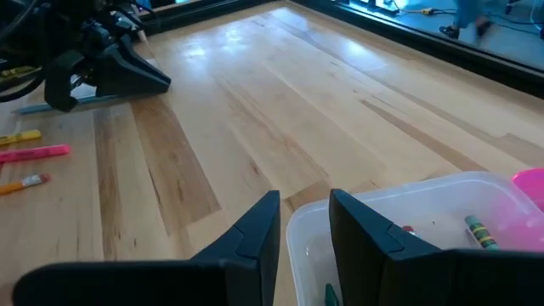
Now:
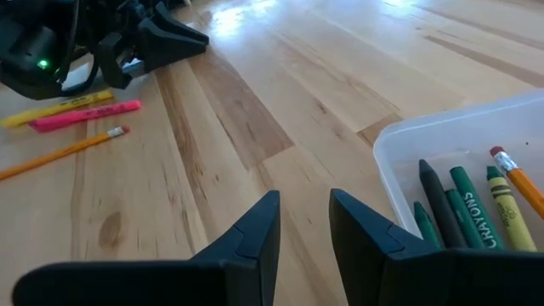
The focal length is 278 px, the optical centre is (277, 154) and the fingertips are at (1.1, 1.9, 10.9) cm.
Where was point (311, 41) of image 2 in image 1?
[257, 94]
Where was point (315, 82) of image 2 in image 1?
[253, 140]
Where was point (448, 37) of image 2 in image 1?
[380, 103]
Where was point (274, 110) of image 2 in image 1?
[208, 167]
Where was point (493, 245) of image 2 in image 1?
out of view
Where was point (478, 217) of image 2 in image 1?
out of view
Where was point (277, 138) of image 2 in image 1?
[205, 199]
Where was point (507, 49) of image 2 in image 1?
[428, 122]
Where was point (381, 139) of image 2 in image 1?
[296, 217]
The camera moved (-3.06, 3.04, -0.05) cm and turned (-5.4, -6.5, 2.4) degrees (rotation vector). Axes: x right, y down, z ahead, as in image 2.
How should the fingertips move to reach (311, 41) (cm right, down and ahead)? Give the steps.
Same point in image 1: (257, 94)
Lens distortion: small
Without the rotation = (257, 94) rotated by (5.4, 6.5, -2.4) degrees = (285, 66)
Parallax in x = 285 - 311 = -26 px
Pixels from centre = 285 - 277 = 8 px
Depth = (focal length * move right - pixels from centre * move ahead) / parallax = (278 * (-3.06) - 8 * (-0.05)) / (-26) = (-850.68 - (-0.4)) / (-26) = -850.28 / (-26) = 32.7 cm
Right of the camera = (x - centre x) * depth / focal length = (311 - 277) * 32.7 / 278 = 4.0 cm
Down from the camera = (y - centre y) * depth / focal length = (41 - 154) * 32.7 / 278 = -13.3 cm
From the fingertips = (right, down, depth) - fingertips = (4.0, -13.3, 32.7) - (1.1, 1.9, 10.9) = (2.9, -15.2, 21.8) cm
Is that point where the fingertips would close? no
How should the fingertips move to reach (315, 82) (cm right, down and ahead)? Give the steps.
Same point in image 1: (253, 140)
Lens distortion: small
Without the rotation = (253, 140) rotated by (5.4, 6.5, -2.4) degrees = (283, 114)
Parallax in x = 283 - 315 = -32 px
Pixels from centre = 283 - 277 = 6 px
Depth = (focal length * move right - pixels from centre * move ahead) / parallax = (278 * (-3.06) - 6 * (-0.05)) / (-32) = (-850.68 - (-0.3)) / (-32) = -850.38 / (-32) = 26.6 cm
Right of the camera = (x - centre x) * depth / focal length = (315 - 277) * 26.6 / 278 = 3.6 cm
Down from the camera = (y - centre y) * depth / focal length = (82 - 154) * 26.6 / 278 = -6.9 cm
From the fingertips = (right, down, depth) - fingertips = (3.6, -6.9, 26.6) - (1.1, 1.9, 10.9) = (2.5, -8.8, 15.7) cm
Is that point where the fingertips would close? no
